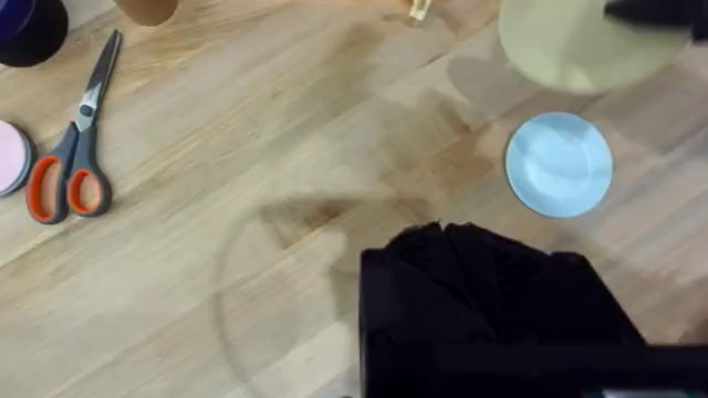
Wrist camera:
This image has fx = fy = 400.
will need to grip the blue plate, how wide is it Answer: 11.7 centimetres
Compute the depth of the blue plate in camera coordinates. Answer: 43.2 centimetres
